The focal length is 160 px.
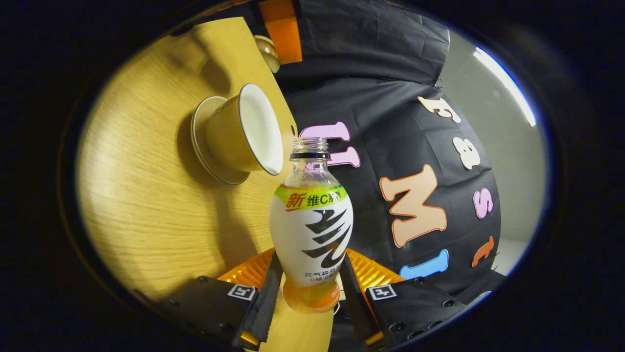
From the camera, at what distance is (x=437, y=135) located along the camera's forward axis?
0.719 metres

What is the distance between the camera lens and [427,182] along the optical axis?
2.092ft

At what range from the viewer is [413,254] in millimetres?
595

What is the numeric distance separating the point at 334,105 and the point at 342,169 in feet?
1.569

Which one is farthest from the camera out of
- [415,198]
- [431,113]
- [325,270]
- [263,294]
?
[431,113]

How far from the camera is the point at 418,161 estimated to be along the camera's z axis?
0.692 m

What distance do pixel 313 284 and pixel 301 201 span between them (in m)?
0.079

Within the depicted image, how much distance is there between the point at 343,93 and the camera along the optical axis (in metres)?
0.854

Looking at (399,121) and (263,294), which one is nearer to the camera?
(263,294)

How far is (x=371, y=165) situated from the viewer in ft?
2.479

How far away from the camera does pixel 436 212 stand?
0.602 m

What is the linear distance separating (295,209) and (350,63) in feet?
3.521

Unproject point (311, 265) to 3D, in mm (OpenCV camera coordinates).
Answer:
(-1, 64, 90)

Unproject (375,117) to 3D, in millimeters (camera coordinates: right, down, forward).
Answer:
(392, -445, 856)

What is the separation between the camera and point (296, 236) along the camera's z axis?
8.7cm

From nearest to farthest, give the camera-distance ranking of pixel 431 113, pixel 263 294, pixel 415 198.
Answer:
1. pixel 263 294
2. pixel 415 198
3. pixel 431 113

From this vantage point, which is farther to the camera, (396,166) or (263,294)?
(396,166)

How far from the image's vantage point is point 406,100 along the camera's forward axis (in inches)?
33.95

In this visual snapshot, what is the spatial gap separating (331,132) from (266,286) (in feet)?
2.890

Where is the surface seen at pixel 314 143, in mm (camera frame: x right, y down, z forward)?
(1, -29, 107)

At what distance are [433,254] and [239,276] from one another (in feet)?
3.086

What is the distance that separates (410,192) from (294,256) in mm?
737

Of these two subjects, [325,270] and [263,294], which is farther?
[325,270]
